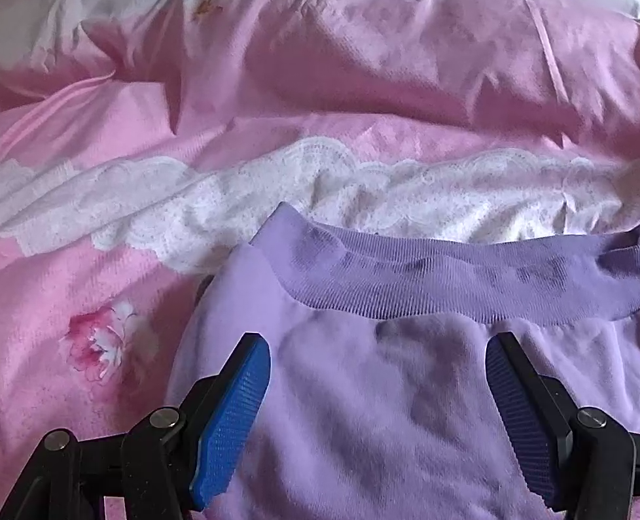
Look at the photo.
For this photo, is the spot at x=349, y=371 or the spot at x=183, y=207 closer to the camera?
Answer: spot at x=349, y=371
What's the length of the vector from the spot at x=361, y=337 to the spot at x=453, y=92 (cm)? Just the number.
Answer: 23.7
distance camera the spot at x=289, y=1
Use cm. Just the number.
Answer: 34.6
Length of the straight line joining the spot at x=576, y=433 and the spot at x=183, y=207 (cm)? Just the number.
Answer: 29.3
